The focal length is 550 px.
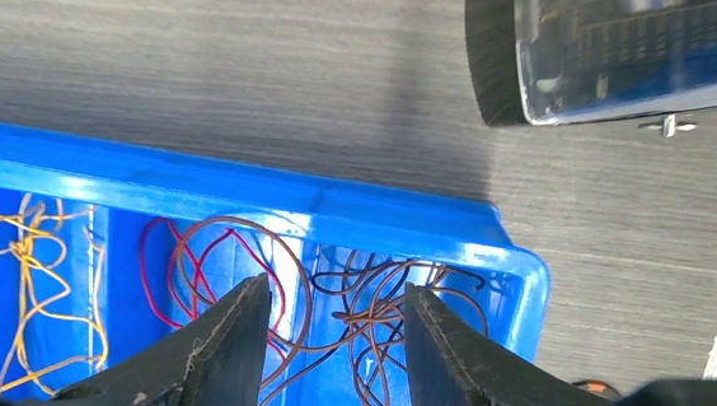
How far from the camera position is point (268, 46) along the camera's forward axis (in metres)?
0.266

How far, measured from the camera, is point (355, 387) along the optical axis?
0.974 feet

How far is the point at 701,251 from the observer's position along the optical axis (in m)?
0.272

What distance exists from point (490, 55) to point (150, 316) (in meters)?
0.207

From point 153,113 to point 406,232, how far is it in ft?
0.518

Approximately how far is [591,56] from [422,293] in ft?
0.293

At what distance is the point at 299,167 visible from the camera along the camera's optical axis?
27.9 centimetres

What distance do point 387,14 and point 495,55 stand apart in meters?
0.053

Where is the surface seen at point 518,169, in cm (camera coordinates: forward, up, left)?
(26.9, 1.6, -7.7)

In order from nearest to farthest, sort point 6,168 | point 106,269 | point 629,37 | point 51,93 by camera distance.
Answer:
point 629,37 < point 6,168 < point 106,269 < point 51,93

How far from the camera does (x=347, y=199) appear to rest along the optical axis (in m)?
0.253

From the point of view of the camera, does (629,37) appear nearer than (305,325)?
Yes

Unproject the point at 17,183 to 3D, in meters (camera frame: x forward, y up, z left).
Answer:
(0.200, 0.007, 0.127)

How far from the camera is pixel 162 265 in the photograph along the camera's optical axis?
0.277 m

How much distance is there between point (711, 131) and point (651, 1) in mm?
162

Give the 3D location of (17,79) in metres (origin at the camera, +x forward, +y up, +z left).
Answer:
(0.280, 0.063, 0.176)

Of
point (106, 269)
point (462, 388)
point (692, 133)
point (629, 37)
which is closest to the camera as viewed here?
point (462, 388)

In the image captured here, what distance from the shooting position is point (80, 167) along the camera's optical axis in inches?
8.61

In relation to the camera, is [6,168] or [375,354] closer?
[6,168]

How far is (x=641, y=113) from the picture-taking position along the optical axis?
0.148m

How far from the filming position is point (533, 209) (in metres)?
0.273

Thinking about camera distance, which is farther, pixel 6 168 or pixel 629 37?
pixel 6 168

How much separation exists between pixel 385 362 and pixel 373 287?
0.044m
